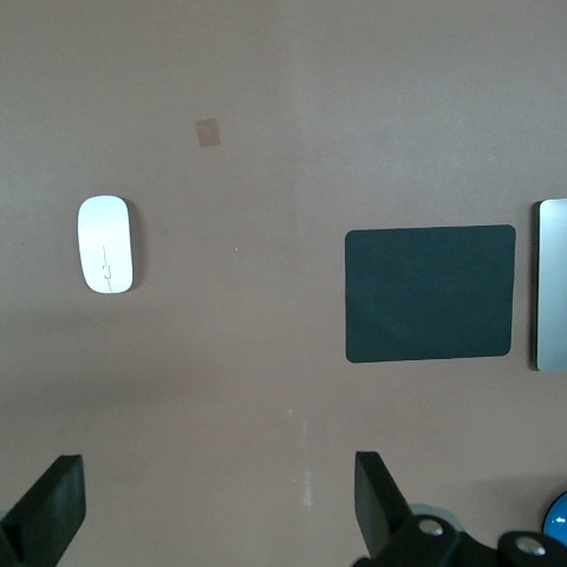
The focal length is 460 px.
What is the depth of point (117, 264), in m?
0.528
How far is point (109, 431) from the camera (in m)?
0.573
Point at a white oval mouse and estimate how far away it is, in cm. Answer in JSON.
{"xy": [103, 213], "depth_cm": 52.0}
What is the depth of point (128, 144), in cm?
51.8
